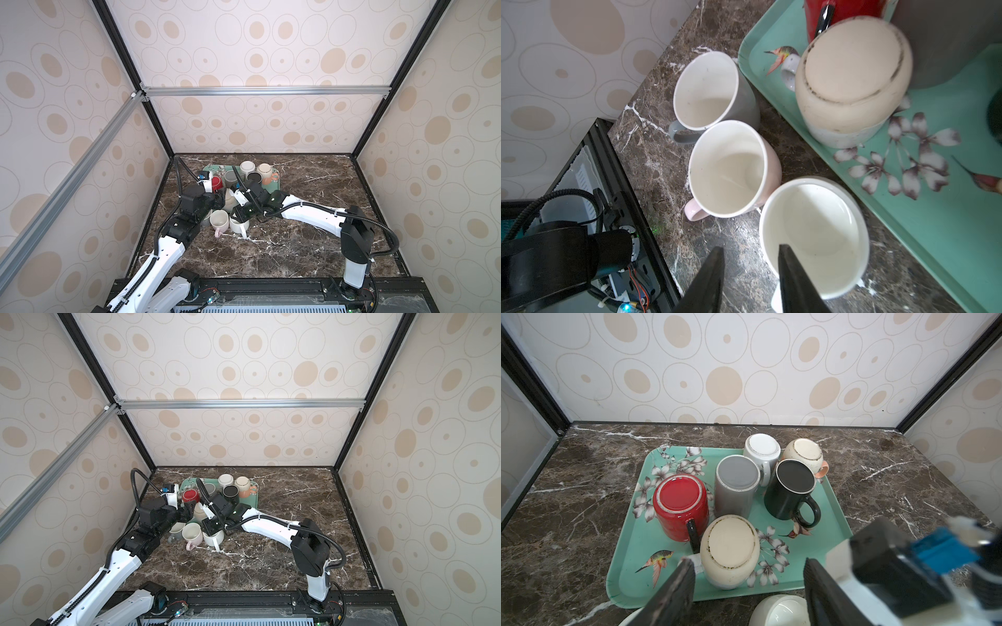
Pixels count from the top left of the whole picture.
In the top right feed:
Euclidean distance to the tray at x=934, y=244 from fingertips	0.191 m
